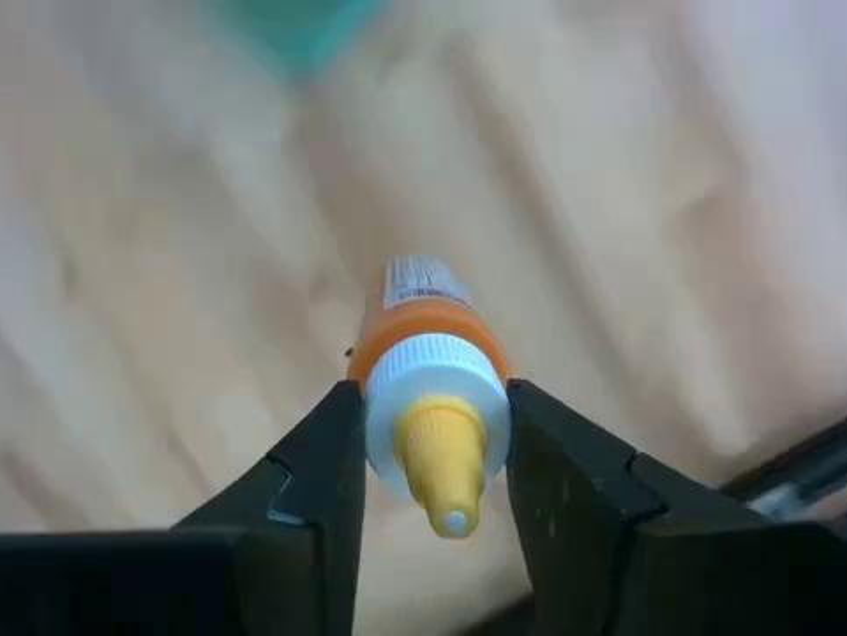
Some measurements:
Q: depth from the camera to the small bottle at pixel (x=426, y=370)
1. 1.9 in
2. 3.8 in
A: 2.
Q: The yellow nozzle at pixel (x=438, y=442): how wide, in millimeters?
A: 13 mm
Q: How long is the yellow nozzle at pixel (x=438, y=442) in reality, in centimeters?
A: 2.2 cm
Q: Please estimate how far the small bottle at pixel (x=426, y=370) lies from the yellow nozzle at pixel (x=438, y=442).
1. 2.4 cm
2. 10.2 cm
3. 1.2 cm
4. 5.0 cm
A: 3.
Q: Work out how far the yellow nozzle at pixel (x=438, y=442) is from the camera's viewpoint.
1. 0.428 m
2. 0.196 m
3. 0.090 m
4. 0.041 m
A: 3.
